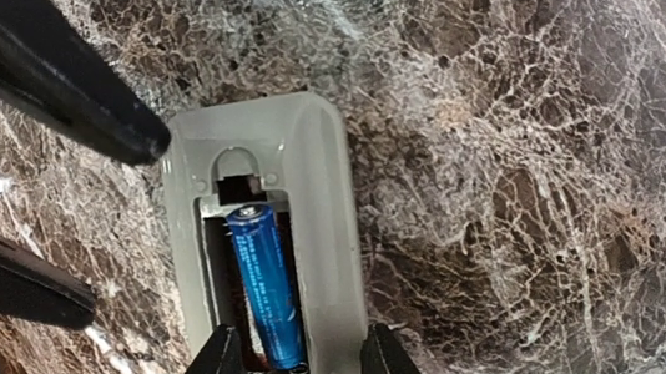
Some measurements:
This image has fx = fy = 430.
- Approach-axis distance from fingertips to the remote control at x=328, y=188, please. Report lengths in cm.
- 1.9 centimeters.
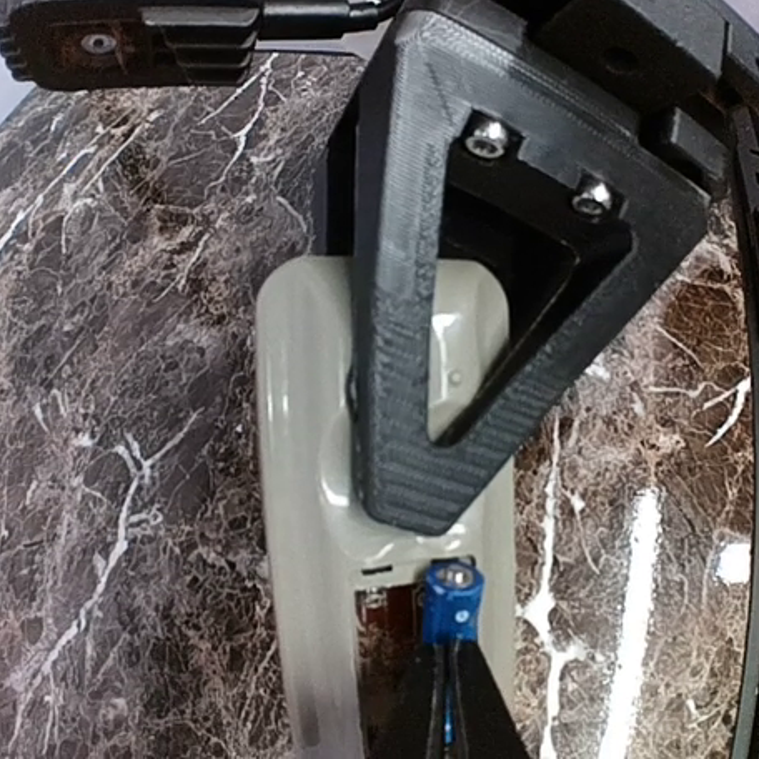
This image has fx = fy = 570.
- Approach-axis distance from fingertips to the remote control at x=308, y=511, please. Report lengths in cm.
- 1.2 centimeters.
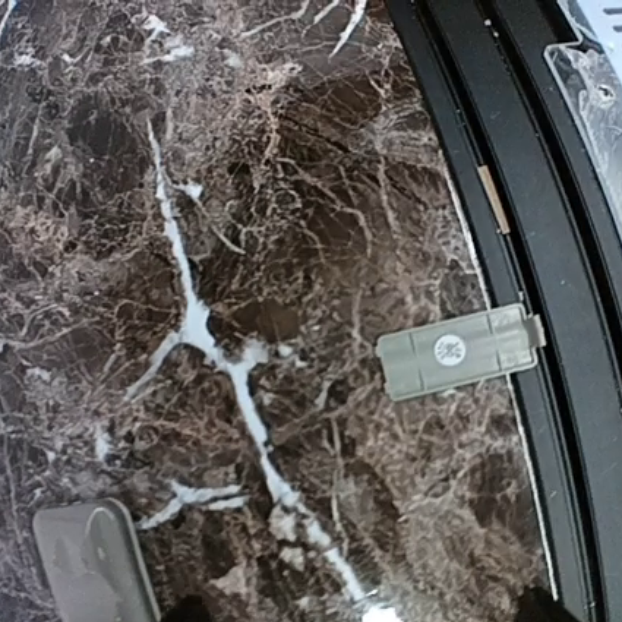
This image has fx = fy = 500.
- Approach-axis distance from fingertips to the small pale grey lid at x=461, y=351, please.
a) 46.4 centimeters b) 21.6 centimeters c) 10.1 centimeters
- c)
